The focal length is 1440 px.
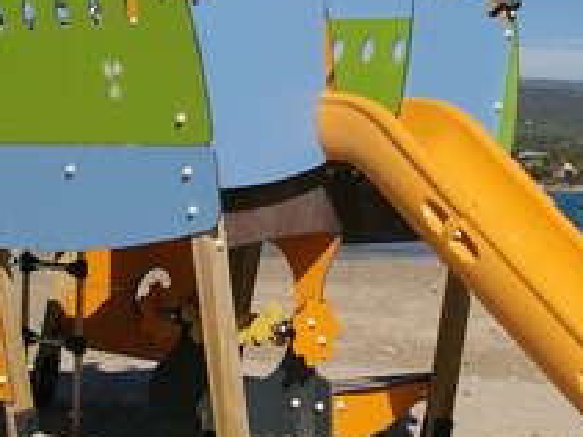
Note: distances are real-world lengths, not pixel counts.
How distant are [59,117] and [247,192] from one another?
1.13 metres

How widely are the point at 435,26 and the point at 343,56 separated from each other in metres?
0.64

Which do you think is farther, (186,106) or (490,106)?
(490,106)

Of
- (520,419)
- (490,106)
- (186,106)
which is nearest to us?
(186,106)

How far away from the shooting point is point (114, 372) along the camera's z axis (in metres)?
12.9

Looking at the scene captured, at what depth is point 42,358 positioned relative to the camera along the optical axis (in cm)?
1074

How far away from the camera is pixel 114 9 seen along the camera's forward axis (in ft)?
24.8

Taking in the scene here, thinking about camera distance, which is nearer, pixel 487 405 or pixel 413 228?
pixel 413 228

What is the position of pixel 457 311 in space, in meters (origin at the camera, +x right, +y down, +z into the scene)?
(1.00, 0.56, 8.68)

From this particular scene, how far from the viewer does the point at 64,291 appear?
33.6 ft

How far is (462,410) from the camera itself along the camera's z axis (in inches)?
449

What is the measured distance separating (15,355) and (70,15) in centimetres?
211

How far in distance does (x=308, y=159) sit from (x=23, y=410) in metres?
2.46

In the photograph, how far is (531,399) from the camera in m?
12.0

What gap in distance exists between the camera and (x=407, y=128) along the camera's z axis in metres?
7.82

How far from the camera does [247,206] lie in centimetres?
780

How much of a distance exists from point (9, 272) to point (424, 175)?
9.20 feet

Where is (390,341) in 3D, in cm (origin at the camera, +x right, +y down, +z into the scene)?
(113, 139, 1632)

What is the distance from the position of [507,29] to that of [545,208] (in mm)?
2099

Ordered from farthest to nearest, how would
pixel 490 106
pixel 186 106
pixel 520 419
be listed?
pixel 520 419 → pixel 490 106 → pixel 186 106

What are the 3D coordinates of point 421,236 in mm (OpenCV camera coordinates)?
(667, 92, 7381)

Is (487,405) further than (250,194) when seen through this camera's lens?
Yes

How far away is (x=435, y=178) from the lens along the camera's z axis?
23.3ft
